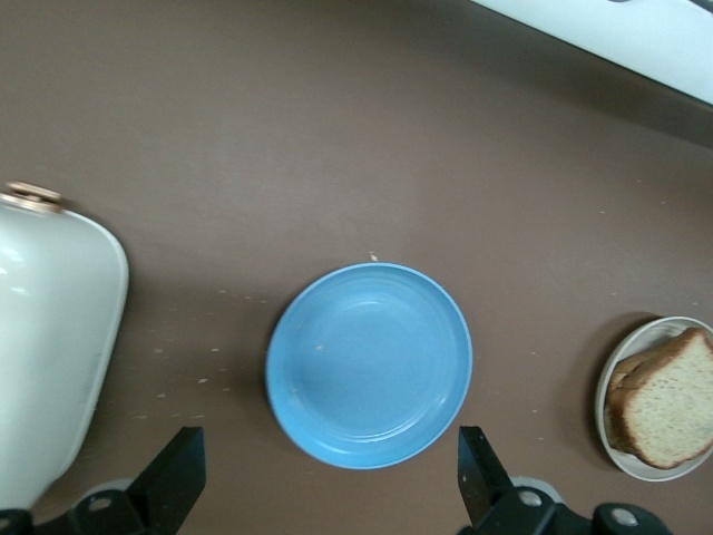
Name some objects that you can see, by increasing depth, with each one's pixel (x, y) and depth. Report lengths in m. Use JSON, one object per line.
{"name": "white bread bin", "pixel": [64, 276], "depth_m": 0.246}
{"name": "blue plate", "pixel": [369, 365], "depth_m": 0.424}
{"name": "bread slice", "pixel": [658, 408], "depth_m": 0.467}
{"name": "white bowl", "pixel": [655, 332], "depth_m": 0.509}

